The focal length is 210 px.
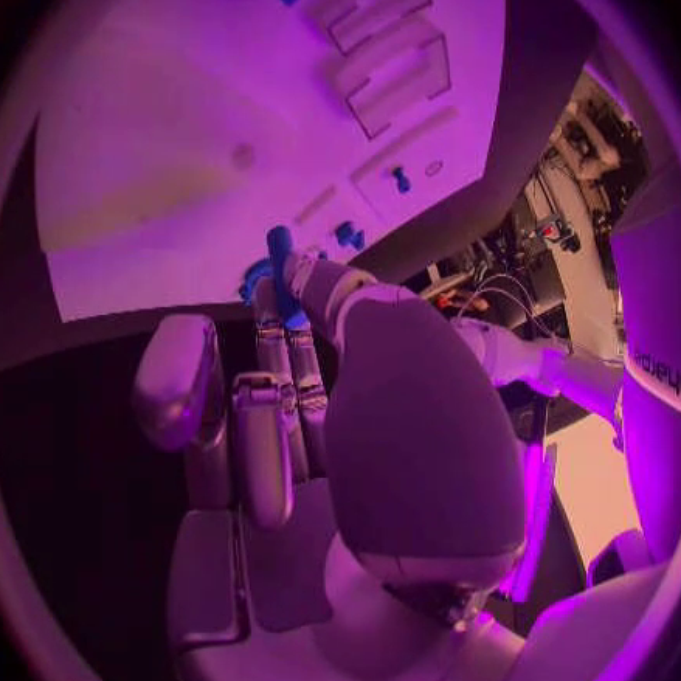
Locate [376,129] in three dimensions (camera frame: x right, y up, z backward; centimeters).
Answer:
(2.4, 11.7, -11.7)

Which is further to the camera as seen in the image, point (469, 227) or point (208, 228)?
point (469, 227)

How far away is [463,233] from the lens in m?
0.482

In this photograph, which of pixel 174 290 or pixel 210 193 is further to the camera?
pixel 174 290

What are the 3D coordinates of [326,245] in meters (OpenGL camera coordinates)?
(-0.019, 0.104, -0.277)

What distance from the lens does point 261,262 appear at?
0.794 feet

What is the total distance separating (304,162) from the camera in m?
0.143

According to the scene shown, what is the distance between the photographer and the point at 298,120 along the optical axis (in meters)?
0.108

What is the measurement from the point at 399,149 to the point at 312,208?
9.6 centimetres

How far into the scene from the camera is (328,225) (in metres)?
0.236

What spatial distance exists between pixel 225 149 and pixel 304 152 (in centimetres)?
5.9

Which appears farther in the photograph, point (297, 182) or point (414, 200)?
point (414, 200)

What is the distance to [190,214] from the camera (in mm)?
127

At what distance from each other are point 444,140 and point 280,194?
16.3 cm

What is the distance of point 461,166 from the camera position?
0.676 feet

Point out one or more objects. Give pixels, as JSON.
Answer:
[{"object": "board", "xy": [165, 185]}]

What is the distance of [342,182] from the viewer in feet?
0.590

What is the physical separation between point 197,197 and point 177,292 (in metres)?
0.120
